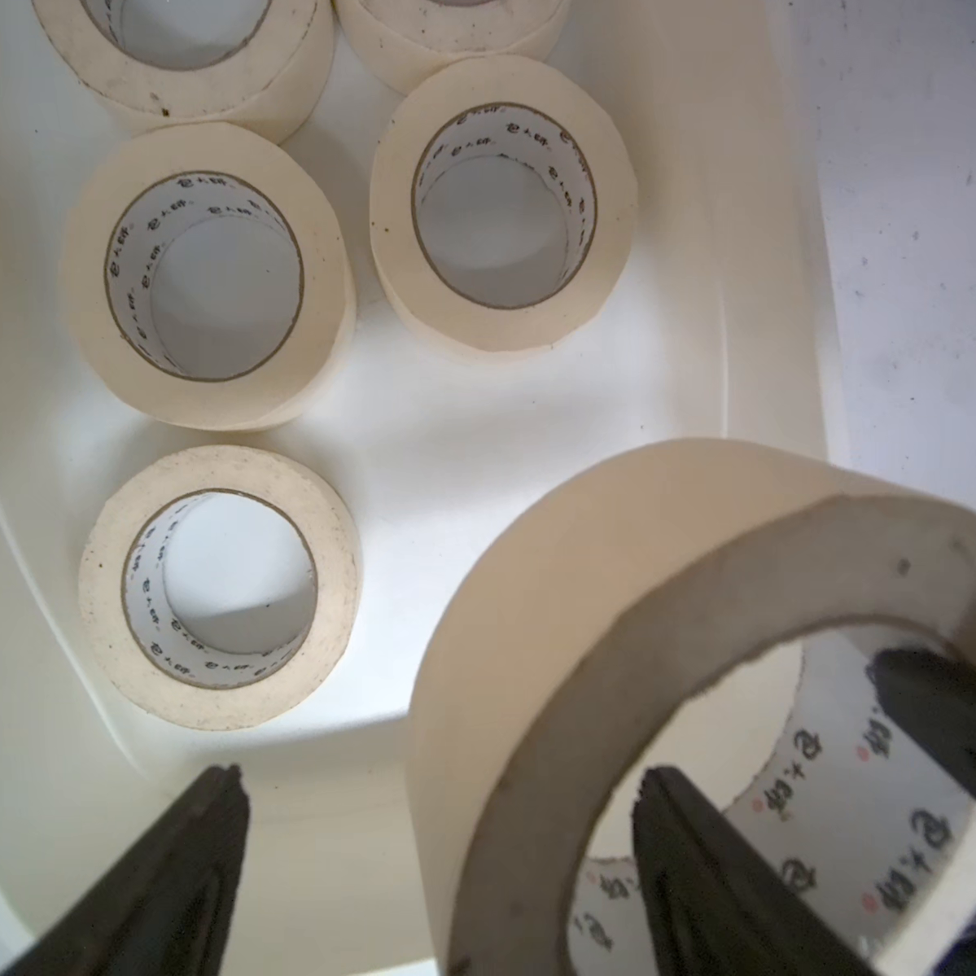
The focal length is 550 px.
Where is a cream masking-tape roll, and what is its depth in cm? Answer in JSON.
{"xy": [203, 265], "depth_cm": 25.8}
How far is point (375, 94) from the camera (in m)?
0.260
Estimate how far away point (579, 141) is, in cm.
23.2
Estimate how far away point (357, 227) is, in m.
0.262
